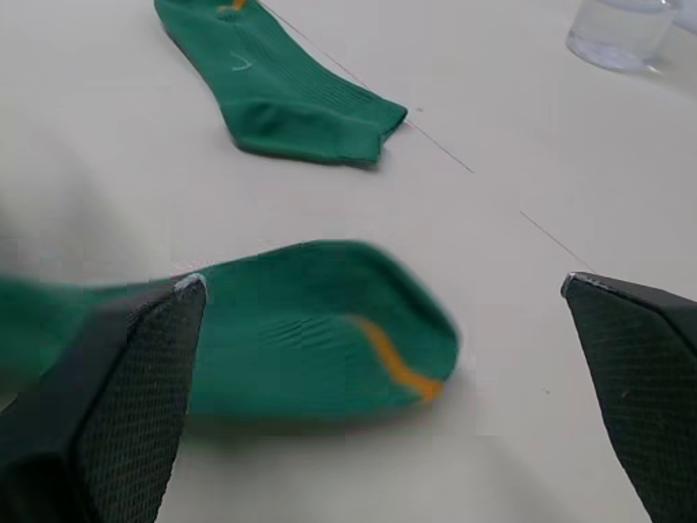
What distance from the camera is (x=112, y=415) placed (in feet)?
0.207

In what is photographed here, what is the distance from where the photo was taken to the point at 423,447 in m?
0.170

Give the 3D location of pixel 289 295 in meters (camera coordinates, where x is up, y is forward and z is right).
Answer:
(-0.013, 0.199, -0.022)

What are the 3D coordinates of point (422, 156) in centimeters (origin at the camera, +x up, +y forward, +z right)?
(5.9, 29.8, 4.1)

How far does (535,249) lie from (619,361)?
0.603ft

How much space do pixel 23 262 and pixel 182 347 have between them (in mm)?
140

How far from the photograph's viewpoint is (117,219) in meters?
0.219

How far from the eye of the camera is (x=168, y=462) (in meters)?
0.083

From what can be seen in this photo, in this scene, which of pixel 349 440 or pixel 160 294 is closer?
pixel 160 294

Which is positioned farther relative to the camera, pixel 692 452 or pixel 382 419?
pixel 382 419

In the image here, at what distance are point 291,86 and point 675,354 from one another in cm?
27.6

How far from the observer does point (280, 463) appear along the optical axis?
0.508 feet

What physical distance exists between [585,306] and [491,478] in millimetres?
87

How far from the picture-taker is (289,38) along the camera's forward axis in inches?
13.56

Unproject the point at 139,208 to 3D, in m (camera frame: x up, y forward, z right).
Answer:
(0.023, 0.226, -0.090)

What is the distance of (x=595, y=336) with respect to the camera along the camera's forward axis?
9.3cm

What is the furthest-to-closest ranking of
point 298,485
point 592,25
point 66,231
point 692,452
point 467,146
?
1. point 592,25
2. point 467,146
3. point 66,231
4. point 298,485
5. point 692,452

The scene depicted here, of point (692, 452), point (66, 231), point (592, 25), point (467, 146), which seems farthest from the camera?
point (592, 25)

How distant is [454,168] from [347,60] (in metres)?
0.122

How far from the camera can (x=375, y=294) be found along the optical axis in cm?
20.3

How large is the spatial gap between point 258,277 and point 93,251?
0.067 m

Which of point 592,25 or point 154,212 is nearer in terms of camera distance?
point 154,212

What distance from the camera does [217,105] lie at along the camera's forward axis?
291 millimetres
